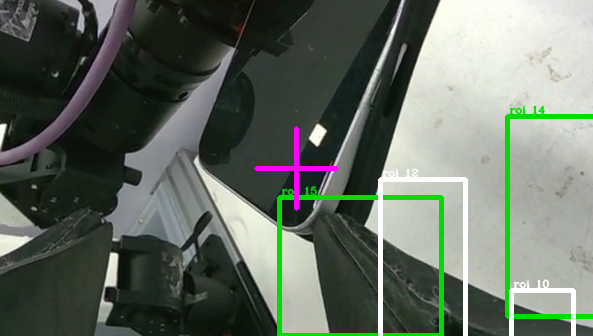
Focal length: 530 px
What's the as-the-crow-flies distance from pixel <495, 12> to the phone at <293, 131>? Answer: 14.2 inches
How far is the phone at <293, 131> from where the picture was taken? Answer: 6.3 inches
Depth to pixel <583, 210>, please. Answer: 14.1 inches
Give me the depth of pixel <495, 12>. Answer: 18.0 inches
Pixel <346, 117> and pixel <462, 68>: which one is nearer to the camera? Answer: Pixel <346, 117>
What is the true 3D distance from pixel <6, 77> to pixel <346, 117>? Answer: 6.9 inches
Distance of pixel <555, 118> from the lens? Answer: 15.4 inches
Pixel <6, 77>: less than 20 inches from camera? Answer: Yes
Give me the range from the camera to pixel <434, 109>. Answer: 18.5 inches
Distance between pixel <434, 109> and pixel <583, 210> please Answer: 5.9 inches
